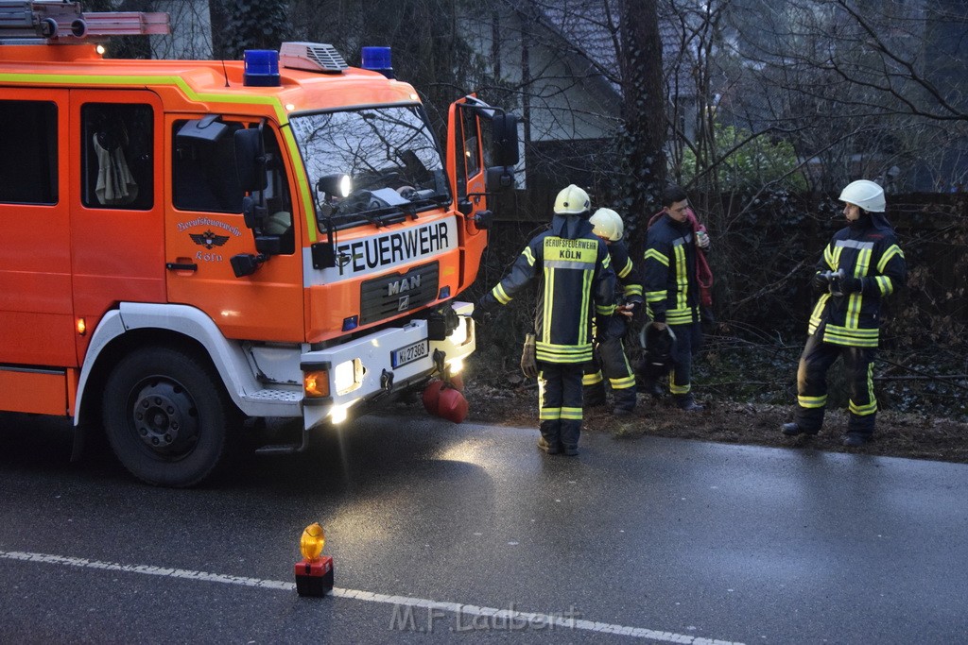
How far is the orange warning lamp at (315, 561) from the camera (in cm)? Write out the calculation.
Endpoints: (314, 522), (318, 598)
Physical size ≈ 34.3 cm
Size in the image = √((318 - 314)² + (598 - 522)²) = 76 px
Focal length ≈ 1100 px
Depth = focal length × physical size / size in the image = 1100 × 34.3 / 76 = 496.4 cm
